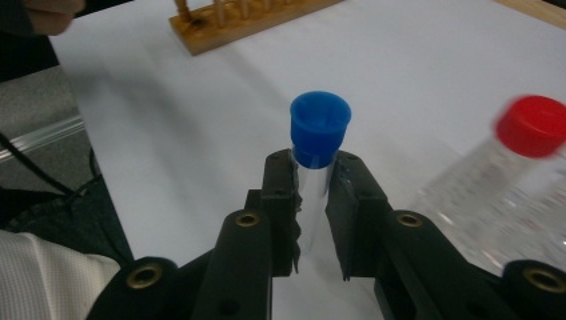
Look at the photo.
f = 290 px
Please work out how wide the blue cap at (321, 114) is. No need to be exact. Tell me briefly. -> Something like 0.01 m.
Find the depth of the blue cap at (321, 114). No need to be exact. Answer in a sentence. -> Its depth is about 0.07 m.
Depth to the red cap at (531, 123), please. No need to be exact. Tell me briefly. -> 0.09 m or so.
